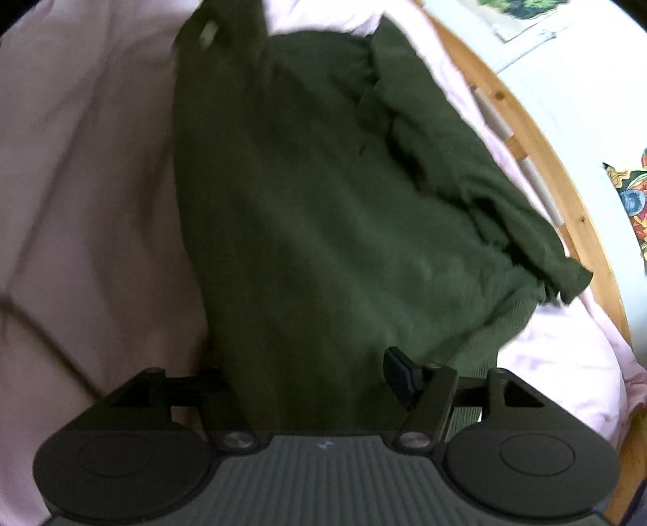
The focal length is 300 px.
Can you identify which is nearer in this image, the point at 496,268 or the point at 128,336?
the point at 128,336

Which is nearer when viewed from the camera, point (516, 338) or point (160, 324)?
point (160, 324)

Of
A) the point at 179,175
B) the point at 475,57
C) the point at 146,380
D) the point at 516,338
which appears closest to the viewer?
the point at 146,380

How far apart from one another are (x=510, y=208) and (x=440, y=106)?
18.1 cm

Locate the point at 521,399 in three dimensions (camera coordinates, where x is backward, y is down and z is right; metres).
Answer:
(-0.070, 0.035, 0.057)

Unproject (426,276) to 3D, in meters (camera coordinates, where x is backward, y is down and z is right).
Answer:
(-0.319, -0.006, 0.109)

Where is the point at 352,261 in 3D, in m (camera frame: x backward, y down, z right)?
(-0.280, -0.019, 0.022)

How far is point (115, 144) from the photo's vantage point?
0.17 m

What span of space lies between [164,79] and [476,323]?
429mm

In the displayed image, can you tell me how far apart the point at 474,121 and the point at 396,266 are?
15.79 inches

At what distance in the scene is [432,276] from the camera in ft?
1.07

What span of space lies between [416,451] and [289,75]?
37.3cm

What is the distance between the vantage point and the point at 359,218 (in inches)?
11.98

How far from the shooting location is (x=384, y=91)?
35.6cm

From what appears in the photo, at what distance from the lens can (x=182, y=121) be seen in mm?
203

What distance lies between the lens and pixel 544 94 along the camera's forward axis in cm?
42.0

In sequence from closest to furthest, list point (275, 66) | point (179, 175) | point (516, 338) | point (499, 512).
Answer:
point (499, 512)
point (179, 175)
point (275, 66)
point (516, 338)

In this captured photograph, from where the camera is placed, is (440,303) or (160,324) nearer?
(160,324)

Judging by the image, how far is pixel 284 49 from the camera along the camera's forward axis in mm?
293

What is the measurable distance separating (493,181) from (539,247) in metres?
0.11

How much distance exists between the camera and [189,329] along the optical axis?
0.635 feet

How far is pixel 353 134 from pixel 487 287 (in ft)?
0.86

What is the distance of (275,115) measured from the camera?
0.28m
